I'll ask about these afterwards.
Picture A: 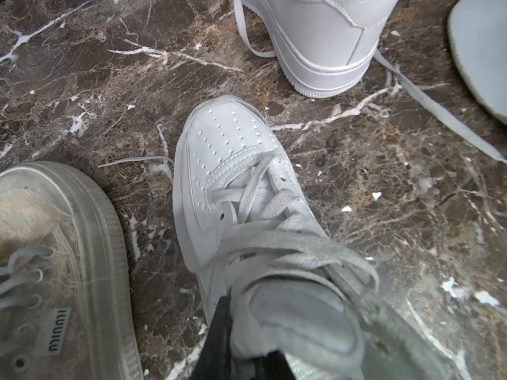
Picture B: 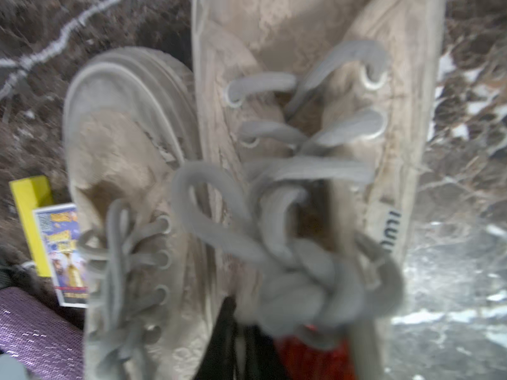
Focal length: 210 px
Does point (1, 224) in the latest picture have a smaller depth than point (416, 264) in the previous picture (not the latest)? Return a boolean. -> false
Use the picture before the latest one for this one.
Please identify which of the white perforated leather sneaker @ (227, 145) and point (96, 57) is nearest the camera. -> the white perforated leather sneaker @ (227, 145)
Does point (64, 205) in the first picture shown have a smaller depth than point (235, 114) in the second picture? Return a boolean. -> false
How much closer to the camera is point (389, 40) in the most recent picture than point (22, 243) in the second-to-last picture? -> 3 inches
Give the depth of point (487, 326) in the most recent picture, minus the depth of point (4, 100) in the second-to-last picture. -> -4 inches
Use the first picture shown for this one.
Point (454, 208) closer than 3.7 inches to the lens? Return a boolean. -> false
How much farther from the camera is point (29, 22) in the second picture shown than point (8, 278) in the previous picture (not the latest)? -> 1 inch
